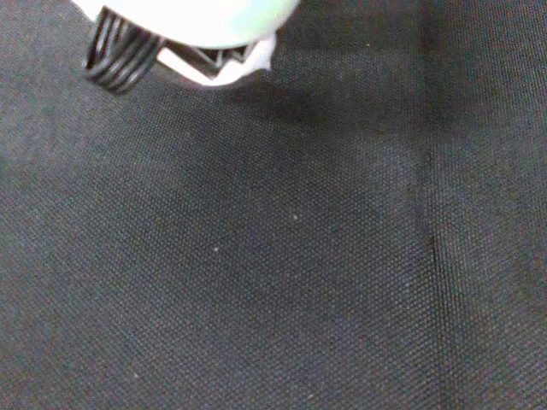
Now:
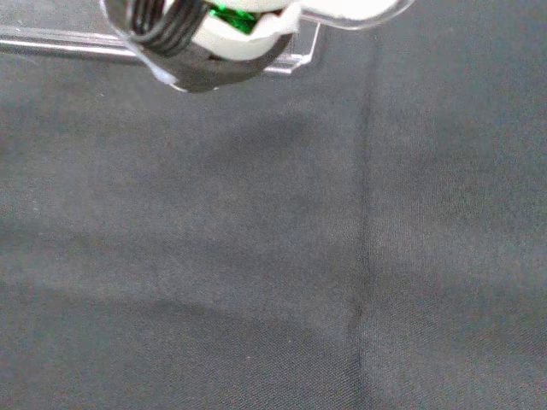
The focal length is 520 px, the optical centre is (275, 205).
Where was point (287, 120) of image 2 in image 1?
out of view
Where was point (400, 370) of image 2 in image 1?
[518, 258]
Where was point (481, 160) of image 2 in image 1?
out of view
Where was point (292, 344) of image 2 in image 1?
[307, 222]
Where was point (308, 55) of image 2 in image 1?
out of view
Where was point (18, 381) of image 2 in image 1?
out of view
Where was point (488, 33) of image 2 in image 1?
out of view
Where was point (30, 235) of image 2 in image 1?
out of view
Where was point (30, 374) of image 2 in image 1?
out of view
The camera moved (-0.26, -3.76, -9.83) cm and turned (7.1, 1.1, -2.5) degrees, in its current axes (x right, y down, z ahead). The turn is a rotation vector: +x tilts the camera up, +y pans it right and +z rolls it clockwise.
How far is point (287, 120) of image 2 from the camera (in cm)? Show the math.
Match in image 1: out of view, so can't triangulate
Depth ≈ 28.4 cm
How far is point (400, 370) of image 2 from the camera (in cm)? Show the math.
Match in image 1: (518, 258)
Lens distortion: small
With the camera's turn undone = (518, 258) rotated by (-7.1, -1.1, 2.5) degrees = (507, 334)
Shift in x = 507 - 400 = 107 px
Pixels from centre = 507 - 275 = 232 px
Depth = (focal length * move right - pixels from centre * move ahead) / shift = (520 * (-0.26) - 232 * (-9.83)) / 107 = (-135.2 - (-2280.56)) / 107 = 2145.36 / 107 = 20.1 cm
